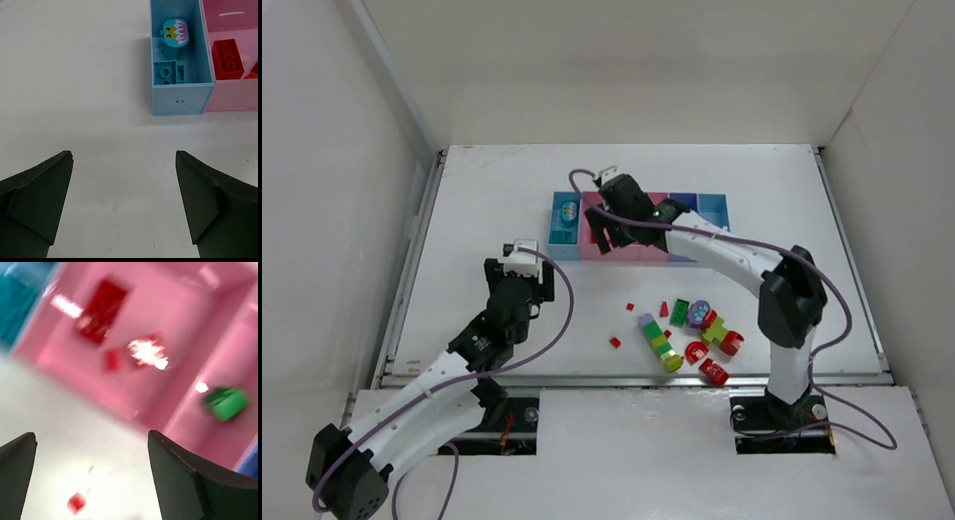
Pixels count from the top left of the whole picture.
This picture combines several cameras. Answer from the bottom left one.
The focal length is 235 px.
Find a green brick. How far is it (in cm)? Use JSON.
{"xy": [227, 403], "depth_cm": 23.8}
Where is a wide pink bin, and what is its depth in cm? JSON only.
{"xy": [81, 374], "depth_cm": 26.6}
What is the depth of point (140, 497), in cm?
28.8
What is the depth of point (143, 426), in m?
0.274
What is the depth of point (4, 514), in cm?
10.1
